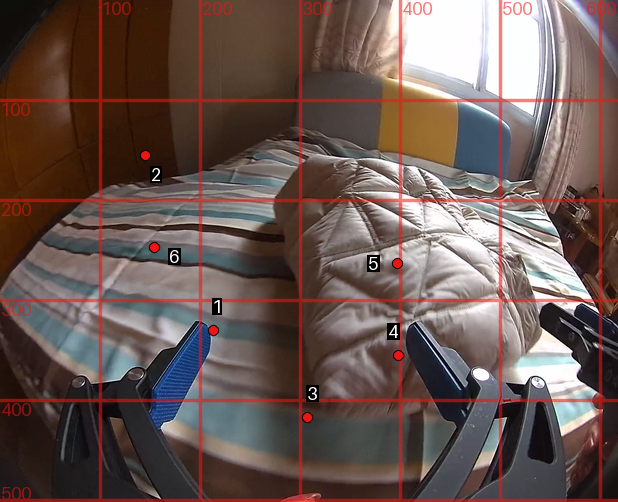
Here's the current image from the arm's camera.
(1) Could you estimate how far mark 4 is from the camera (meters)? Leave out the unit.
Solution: 0.146
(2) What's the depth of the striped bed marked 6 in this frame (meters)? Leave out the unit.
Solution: 0.335
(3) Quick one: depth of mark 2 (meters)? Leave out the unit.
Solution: 1.128
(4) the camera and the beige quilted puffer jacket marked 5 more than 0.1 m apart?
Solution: yes
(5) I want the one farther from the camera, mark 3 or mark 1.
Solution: mark 1
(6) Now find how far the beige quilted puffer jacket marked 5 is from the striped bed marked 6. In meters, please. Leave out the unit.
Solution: 0.363
